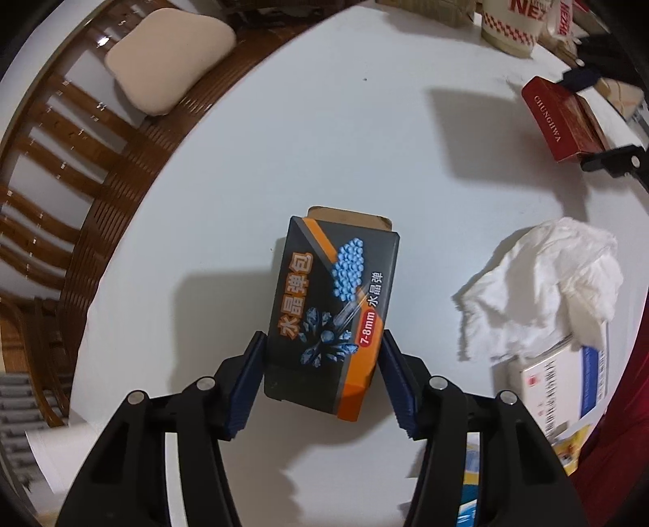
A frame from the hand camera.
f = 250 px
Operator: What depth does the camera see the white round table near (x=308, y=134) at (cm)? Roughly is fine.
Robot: 16 cm
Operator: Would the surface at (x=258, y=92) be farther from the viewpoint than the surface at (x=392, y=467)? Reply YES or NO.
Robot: YES
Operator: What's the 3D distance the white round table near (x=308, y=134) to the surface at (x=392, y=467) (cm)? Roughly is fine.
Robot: 23 cm
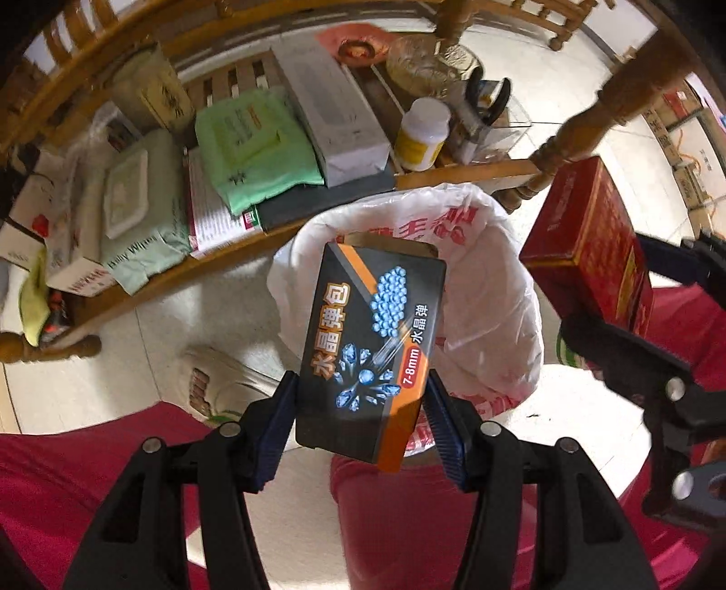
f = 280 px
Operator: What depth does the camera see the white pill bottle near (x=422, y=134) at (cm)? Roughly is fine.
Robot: 23 cm
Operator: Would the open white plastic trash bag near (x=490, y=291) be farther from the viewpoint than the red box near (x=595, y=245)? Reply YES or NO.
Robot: YES
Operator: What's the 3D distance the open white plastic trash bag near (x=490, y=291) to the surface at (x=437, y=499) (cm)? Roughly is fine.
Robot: 25 cm
